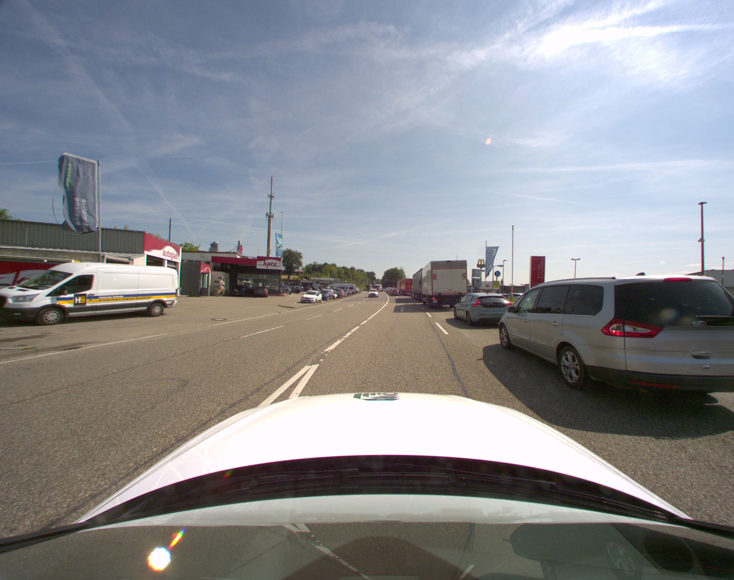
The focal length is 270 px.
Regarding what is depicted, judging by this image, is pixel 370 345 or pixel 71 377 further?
pixel 370 345

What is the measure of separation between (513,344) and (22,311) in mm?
15998

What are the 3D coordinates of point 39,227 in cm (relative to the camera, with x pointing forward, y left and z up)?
(1760, 2133, 387)

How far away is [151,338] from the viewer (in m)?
9.53

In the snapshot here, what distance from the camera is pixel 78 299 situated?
10907 millimetres

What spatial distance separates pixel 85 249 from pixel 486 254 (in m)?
37.6

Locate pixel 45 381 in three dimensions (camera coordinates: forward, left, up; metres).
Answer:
(4.89, 5.81, -1.63)

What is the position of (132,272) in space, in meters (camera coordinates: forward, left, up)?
(12.73, 11.12, 0.71)

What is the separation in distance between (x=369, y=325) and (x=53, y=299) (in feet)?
39.4

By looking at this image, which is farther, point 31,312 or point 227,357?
point 31,312

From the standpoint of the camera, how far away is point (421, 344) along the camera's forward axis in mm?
7777

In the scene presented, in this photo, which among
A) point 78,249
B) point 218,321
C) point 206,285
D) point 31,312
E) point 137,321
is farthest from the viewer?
point 206,285

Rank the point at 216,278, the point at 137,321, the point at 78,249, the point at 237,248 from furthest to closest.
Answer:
the point at 237,248 > the point at 216,278 > the point at 78,249 > the point at 137,321

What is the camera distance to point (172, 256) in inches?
976

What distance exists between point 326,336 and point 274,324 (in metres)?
4.99

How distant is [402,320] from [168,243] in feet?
73.6

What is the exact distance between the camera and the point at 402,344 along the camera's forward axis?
7681 millimetres

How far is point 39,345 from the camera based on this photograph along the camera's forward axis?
26.2ft

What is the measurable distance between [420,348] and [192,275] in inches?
1099

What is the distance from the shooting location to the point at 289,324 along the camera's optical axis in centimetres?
1270

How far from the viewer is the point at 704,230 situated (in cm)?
1893

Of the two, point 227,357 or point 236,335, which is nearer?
point 227,357

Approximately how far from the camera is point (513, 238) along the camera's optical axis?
26847 millimetres
